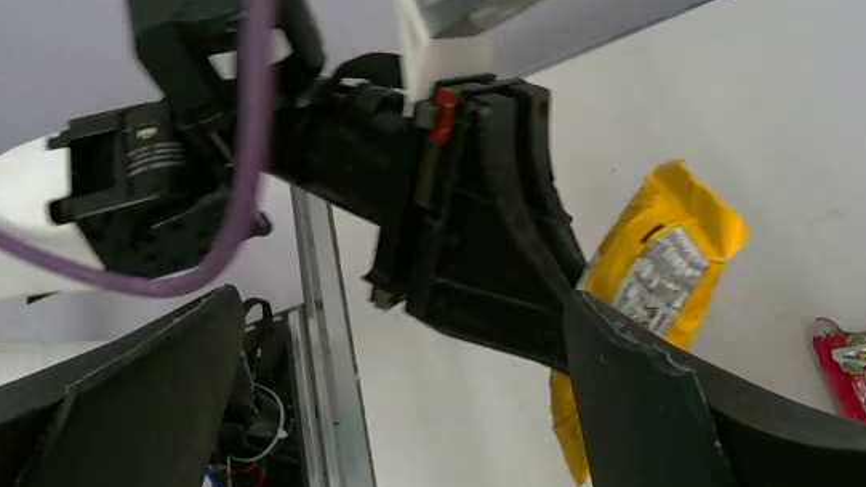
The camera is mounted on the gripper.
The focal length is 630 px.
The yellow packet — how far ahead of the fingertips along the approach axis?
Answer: 46 mm
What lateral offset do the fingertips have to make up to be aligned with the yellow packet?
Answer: right by 84 mm
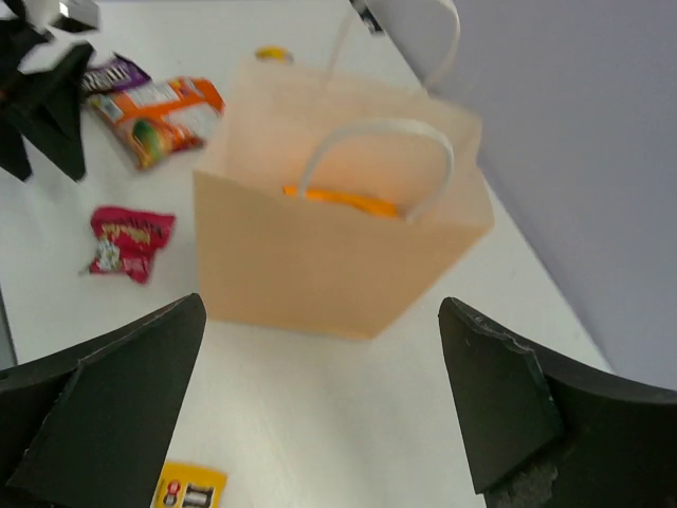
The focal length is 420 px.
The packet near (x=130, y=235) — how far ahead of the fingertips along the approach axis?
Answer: 235 mm
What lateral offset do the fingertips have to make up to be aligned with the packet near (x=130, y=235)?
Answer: left by 233 mm
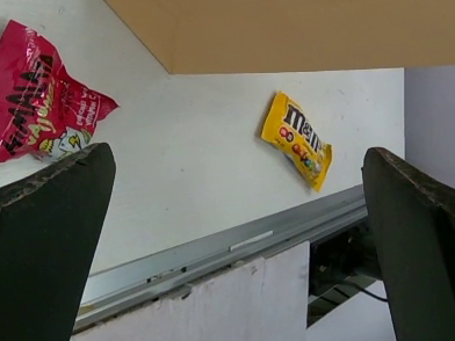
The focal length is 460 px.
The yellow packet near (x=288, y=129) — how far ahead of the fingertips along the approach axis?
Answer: 224 mm
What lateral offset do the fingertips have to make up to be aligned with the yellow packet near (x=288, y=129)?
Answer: right by 44 mm
